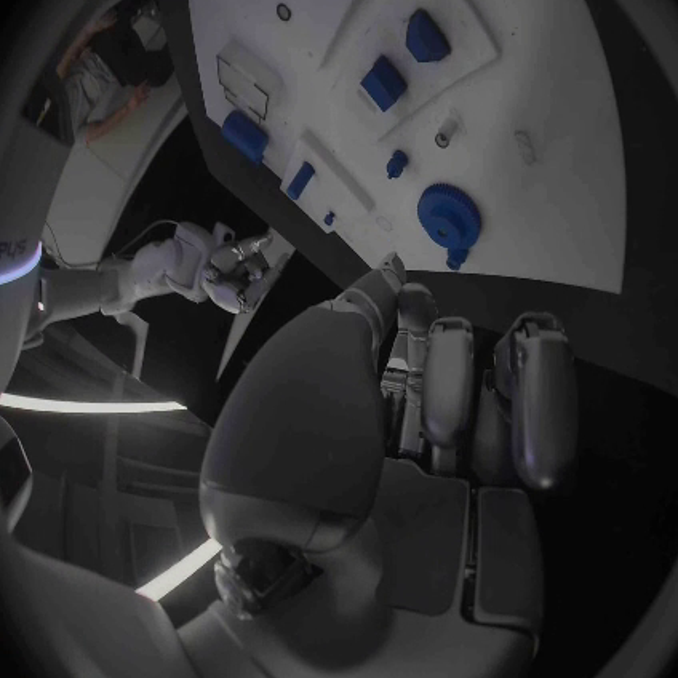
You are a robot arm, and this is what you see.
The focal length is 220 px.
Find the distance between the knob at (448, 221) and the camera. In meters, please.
Estimated at 0.158 meters.
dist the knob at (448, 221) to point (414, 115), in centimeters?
My estimate is 7.5 centimeters.
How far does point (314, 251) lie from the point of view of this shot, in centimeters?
61.3 centimeters from the camera.
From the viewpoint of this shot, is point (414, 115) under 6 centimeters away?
Nope
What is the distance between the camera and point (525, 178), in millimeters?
93 millimeters, roughly.
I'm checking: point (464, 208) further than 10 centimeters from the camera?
Yep
